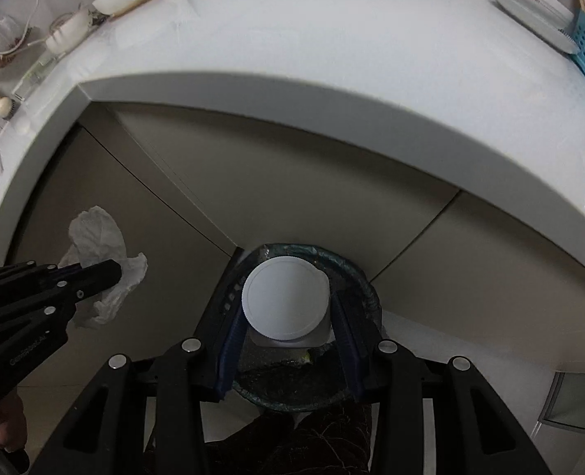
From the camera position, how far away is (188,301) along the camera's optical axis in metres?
0.696

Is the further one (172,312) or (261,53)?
(172,312)

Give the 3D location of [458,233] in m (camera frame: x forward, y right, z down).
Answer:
(0.184, 0.143, -0.003)

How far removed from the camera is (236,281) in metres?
0.407

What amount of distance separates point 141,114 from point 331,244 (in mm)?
317

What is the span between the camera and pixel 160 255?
1.673 feet

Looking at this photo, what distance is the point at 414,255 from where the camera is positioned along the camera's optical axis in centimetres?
27.2

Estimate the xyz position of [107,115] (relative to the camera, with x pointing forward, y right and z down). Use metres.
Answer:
(0.261, -0.265, -0.175)

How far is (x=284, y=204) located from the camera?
1.046 feet

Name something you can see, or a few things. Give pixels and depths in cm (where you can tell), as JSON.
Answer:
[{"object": "bin", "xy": [351, 264], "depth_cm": 39.1}, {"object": "paper towel", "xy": [96, 231]}, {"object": "white jar", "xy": [283, 304], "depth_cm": 10.1}]

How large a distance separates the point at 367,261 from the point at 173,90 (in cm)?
33.3

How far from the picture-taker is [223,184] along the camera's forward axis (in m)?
0.348

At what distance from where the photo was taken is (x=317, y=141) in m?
0.175

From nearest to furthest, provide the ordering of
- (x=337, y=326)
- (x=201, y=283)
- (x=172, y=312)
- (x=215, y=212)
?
(x=337, y=326) → (x=215, y=212) → (x=172, y=312) → (x=201, y=283)

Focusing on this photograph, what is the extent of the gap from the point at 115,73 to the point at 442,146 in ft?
0.855

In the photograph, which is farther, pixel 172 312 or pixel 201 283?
pixel 201 283

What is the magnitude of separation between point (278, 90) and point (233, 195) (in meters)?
0.275

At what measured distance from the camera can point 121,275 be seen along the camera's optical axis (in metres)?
0.144
